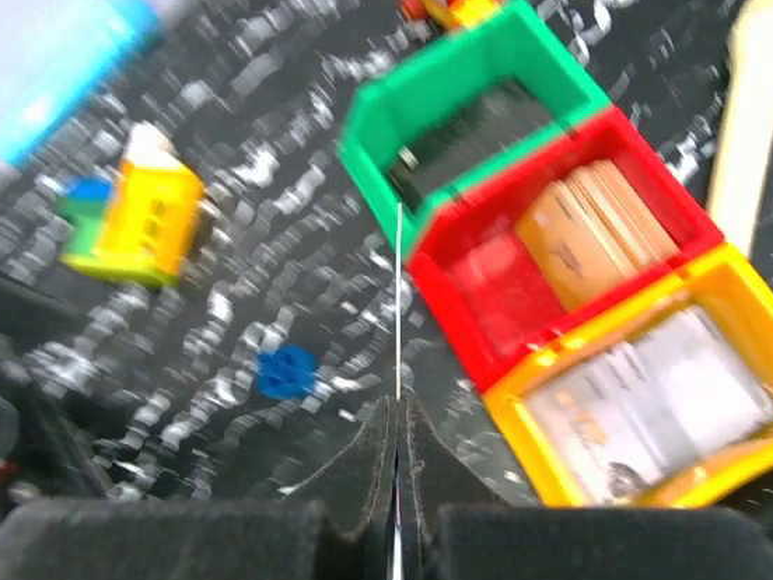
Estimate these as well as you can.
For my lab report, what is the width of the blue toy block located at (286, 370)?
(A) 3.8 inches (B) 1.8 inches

(B)

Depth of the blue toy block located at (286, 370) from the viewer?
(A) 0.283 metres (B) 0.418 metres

(B)

